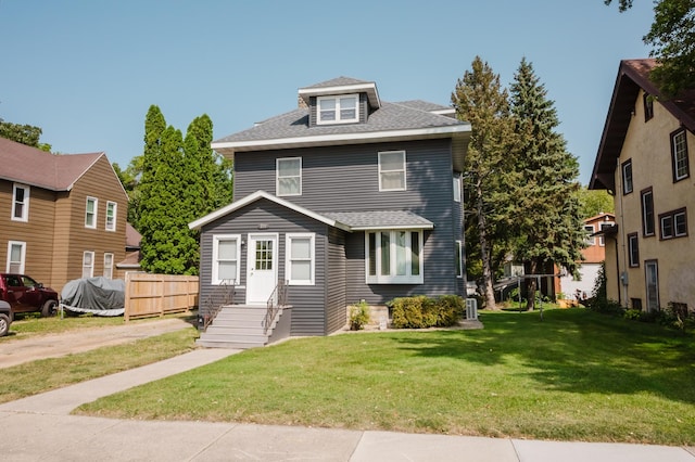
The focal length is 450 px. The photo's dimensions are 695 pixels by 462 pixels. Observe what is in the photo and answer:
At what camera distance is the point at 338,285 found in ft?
51.8

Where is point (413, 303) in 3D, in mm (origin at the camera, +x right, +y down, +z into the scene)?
(2249, 2472, 15406)

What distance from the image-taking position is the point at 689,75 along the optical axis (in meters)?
11.6

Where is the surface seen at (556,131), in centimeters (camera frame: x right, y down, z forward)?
(1431, -680, 3080)

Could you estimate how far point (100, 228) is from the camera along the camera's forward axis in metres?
26.7

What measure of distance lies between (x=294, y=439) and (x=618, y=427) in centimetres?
377

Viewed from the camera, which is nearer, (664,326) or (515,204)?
(664,326)

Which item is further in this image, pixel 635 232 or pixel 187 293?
pixel 187 293

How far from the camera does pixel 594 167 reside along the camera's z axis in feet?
74.2

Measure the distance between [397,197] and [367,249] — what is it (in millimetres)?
2368

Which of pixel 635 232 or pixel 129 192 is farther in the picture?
pixel 129 192

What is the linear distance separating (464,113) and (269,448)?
1082 inches

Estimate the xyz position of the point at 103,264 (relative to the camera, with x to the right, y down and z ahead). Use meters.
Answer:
(-14.58, 1.98, 26.92)

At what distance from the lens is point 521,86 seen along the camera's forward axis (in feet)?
102

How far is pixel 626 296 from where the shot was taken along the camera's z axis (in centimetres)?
2086

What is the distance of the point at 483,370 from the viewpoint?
8391 millimetres

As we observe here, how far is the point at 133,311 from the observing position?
19375mm

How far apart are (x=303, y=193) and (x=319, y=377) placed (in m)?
10.9

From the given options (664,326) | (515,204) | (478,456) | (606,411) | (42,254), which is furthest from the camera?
(515,204)

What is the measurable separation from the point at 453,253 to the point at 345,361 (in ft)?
27.1

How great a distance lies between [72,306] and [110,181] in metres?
10.0

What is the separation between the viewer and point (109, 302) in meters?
21.3

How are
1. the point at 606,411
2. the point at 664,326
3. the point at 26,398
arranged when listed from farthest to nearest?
the point at 664,326, the point at 26,398, the point at 606,411
